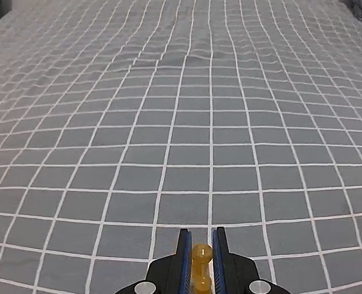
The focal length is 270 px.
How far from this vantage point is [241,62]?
0.502 metres

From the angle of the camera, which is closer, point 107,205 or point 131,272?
point 131,272

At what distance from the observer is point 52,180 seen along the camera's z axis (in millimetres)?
272

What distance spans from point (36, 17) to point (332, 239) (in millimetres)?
1028

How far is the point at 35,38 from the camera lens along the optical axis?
0.667 metres

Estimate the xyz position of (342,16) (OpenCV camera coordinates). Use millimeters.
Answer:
(558, -486, 748)

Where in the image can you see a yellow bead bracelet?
(201, 272)

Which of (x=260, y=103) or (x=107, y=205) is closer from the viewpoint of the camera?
(x=107, y=205)

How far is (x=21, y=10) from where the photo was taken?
2.789 feet

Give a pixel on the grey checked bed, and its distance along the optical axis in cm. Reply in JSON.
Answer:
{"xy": [194, 98], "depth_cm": 39.6}

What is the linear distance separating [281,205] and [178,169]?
0.370 feet

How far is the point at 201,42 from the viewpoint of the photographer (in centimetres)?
57.2

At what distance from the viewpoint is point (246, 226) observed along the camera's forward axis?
22.7 centimetres

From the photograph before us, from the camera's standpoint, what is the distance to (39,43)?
2.098ft

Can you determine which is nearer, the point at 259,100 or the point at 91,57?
the point at 259,100

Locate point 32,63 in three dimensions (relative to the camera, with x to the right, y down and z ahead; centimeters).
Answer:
(-35.5, -20.7, 54.9)

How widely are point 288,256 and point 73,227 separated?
194 millimetres

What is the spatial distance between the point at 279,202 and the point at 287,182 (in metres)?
0.030

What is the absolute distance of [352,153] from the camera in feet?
0.973
